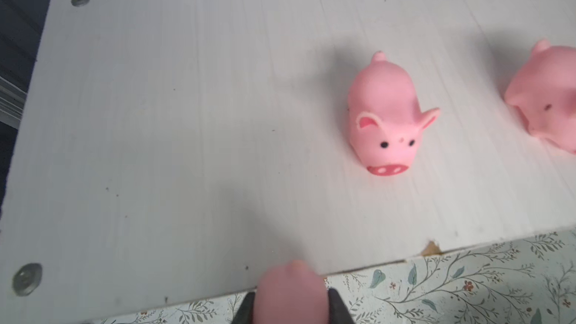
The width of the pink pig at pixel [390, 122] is 3.7 cm.
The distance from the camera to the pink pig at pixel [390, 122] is 10.1 cm.
